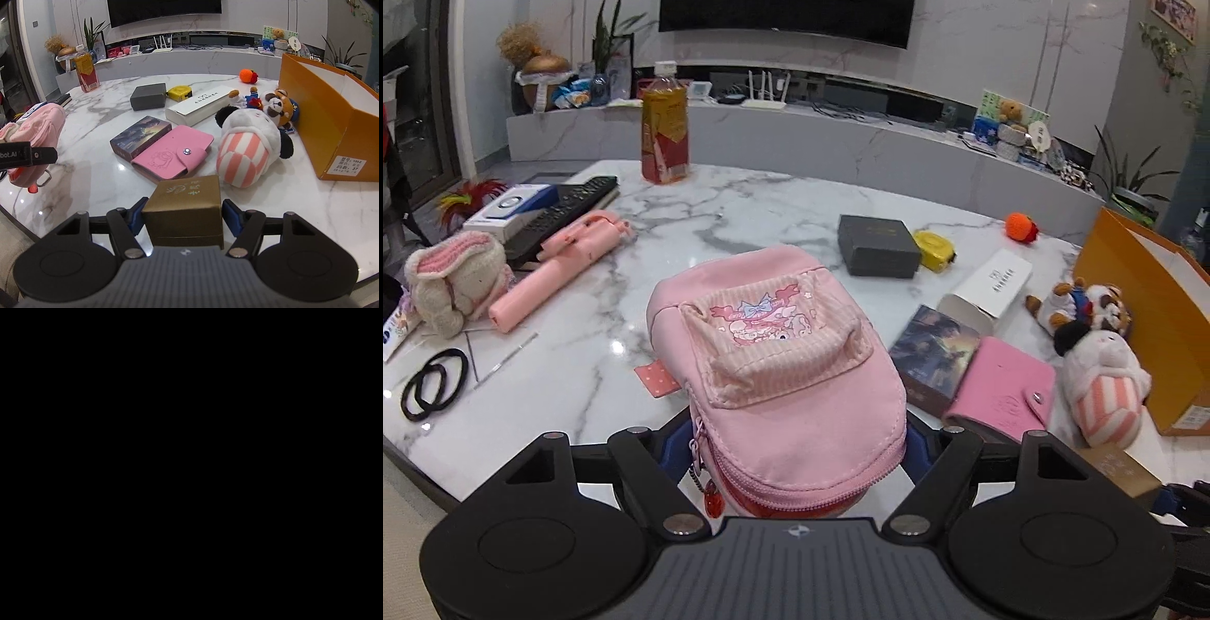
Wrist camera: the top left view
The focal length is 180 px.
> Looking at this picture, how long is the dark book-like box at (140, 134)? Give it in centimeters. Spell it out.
nine centimetres
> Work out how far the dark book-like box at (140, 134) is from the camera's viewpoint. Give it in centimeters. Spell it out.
twenty-six centimetres
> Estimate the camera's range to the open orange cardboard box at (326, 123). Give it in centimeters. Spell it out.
eighteen centimetres
